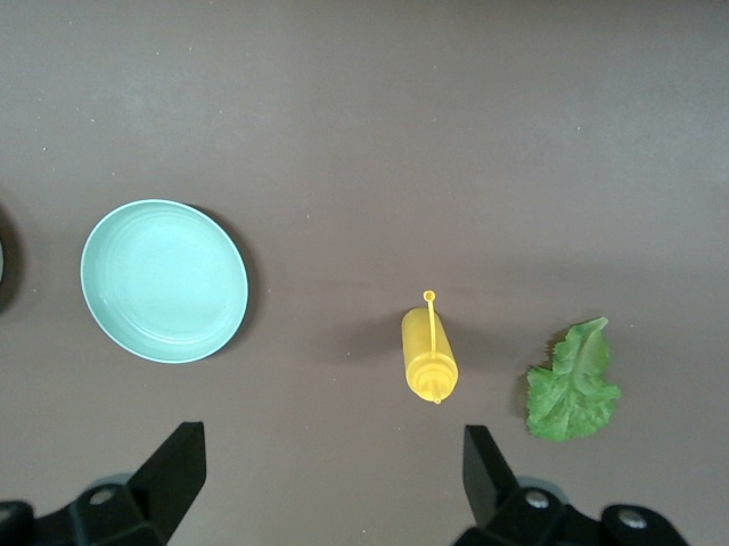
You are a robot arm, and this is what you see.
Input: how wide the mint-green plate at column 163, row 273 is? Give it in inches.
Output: I'd say 7.7 in.
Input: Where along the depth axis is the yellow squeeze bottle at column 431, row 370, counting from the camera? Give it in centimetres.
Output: The yellow squeeze bottle at column 431, row 370 sits about 39.0 cm away.
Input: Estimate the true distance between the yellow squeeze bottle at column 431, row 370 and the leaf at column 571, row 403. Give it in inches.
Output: The distance is about 10.4 in.
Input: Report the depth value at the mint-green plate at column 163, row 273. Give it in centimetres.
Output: 53.1 cm, roughly.
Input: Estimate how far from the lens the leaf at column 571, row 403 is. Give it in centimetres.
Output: Roughly 54.6 cm from the viewpoint.
